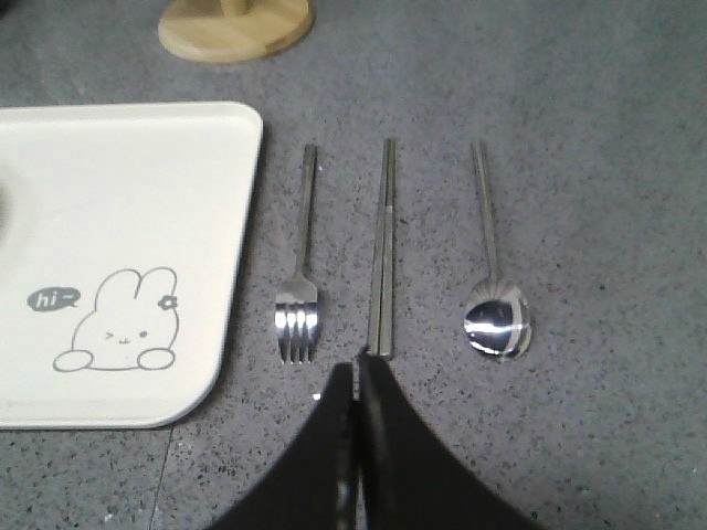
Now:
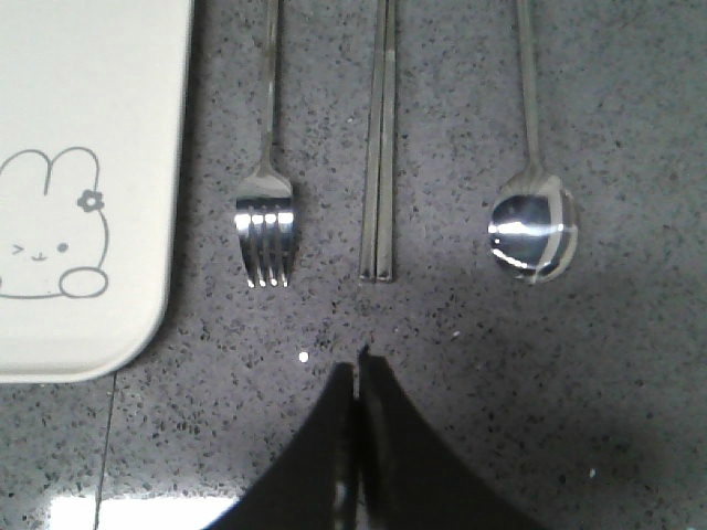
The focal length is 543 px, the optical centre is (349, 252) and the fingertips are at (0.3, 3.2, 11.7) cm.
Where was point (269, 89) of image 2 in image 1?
[303, 229]
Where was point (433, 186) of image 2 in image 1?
[422, 293]
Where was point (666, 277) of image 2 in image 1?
[605, 357]
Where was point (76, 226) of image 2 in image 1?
[155, 320]
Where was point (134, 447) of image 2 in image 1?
[181, 486]
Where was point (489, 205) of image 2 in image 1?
[465, 306]
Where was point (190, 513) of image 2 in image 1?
out of view
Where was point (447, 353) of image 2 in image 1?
[436, 413]
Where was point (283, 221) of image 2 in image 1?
[310, 313]
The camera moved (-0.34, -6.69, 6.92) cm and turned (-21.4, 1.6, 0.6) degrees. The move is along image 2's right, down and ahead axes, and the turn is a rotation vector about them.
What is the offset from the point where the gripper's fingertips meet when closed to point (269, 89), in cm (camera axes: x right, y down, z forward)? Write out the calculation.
In image 1: (303, 229)
Lens distortion: small
Corrected for the turn = (303, 229) rotated by (21.4, -1.6, -0.6) degrees = (281, 12)
Shift in y = 12 - 89 = -77 px
Pixels from centre = 12 - 252 = -240 px
Depth = (focal length * move down - pixels from centre * move ahead) / shift = (543 * (-6.69) - (-240) * 6.92) / (-77) = (-3632.67 - (-1660.8)) / (-77) = -1971.87 / (-77) = 25.6 cm
Right of the camera = (x - centre x) * depth / focal length = (269 - 349) * 25.6 / 543 = -3.8 cm
Down from the camera = (y - centre y) * depth / focal length = (89 - 252) * 25.6 / 543 = -7.7 cm
From the fingertips = (right, down, depth) - fingertips = (-3.8, -7.7, 25.6) - (0.3, 3.2, 11.7) = (-4.1, -10.9, 13.9) cm
If I closed now, would that point be between the fingertips? no
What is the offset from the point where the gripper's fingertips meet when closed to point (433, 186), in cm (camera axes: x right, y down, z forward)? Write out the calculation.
In image 1: (422, 293)
Lens distortion: small
Corrected for the turn = (422, 293) rotated by (21.4, -1.6, -0.6) degrees = (409, 85)
Shift in y = 85 - 186 = -101 px
Pixels from centre = 85 - 252 = -167 px
Depth = (focal length * move down - pixels from centre * move ahead) / shift = (543 * (-6.69) - (-167) * 6.92) / (-101) = (-3632.67 - (-1155.64)) / (-101) = -2477.03 / (-101) = 24.5 cm
Right of the camera = (x - centre x) * depth / focal length = (433 - 349) * 24.5 / 543 = 3.8 cm
Down from the camera = (y - centre y) * depth / focal length = (186 - 252) * 24.5 / 543 = -3.0 cm
From the fingertips = (right, down, depth) - fingertips = (3.8, -3.0, 24.5) - (0.3, 3.2, 11.7) = (3.5, -6.2, 12.8) cm
If I closed now, would that point be between the fingertips? no
